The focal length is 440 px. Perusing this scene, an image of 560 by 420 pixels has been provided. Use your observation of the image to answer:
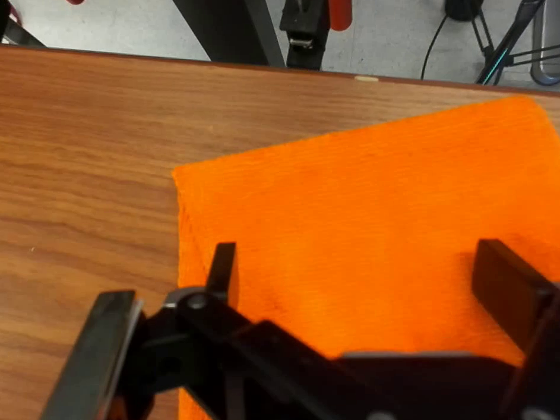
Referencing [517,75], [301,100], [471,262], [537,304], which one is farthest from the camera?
[517,75]

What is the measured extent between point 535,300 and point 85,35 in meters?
1.273

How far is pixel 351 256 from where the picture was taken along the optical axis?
0.181 m

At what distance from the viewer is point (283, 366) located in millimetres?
84

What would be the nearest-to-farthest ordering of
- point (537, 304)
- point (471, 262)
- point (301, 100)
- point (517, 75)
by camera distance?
point (537, 304) < point (471, 262) < point (301, 100) < point (517, 75)

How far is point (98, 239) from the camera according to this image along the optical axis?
0.213 m

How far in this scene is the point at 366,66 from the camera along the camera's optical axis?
938mm

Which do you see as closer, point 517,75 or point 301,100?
point 301,100

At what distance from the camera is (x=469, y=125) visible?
0.182 meters

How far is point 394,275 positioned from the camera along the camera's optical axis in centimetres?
17.7

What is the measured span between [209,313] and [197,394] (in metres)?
0.022

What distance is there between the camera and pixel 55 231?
0.217 m

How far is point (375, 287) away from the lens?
0.583ft

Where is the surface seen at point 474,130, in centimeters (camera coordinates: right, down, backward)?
(8.1, -3.3, -18.1)

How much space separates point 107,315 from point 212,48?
46.3cm

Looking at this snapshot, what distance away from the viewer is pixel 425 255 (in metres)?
0.177

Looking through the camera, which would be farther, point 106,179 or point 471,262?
point 106,179

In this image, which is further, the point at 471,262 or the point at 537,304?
the point at 471,262

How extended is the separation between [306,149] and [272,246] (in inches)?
1.78

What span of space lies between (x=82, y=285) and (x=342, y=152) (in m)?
0.139

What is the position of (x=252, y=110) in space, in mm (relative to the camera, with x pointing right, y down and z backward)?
(-13, -48, -209)

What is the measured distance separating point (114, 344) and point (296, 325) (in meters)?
0.094

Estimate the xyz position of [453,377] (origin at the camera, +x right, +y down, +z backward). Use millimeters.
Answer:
(36, 35, -90)
